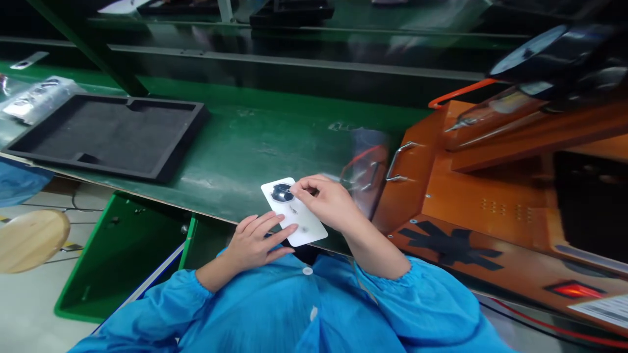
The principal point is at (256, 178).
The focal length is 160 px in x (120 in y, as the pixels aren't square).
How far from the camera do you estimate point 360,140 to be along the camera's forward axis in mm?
377

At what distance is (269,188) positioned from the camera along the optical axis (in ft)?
1.094

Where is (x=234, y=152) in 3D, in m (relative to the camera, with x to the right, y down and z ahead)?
(-0.053, -0.084, 0.382)

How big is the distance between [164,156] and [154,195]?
0.386 ft

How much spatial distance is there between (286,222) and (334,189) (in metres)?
0.133

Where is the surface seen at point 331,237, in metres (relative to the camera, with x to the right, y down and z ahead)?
(0.139, 0.146, 0.292)

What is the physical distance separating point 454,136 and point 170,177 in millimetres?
532

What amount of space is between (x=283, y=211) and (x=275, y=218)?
3.0 centimetres

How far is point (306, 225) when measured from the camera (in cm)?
30.3

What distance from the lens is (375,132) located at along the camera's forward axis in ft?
1.276

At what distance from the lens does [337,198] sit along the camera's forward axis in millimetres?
222

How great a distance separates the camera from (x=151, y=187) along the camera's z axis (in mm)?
359

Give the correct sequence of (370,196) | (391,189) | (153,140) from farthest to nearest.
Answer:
(153,140) > (370,196) > (391,189)

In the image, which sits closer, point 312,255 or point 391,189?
point 391,189

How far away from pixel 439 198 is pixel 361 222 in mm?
118

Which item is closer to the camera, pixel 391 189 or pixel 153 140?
pixel 391 189

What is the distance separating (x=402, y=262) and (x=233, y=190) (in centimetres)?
29.0

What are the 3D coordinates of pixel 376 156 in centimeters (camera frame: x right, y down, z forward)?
(32.1, -7.9, 41.9)

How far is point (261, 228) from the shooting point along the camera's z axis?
0.947 ft

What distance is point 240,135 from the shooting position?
0.404 meters

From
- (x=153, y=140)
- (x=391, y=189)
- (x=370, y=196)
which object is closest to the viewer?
(x=391, y=189)

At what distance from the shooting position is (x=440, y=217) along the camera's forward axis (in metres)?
0.202
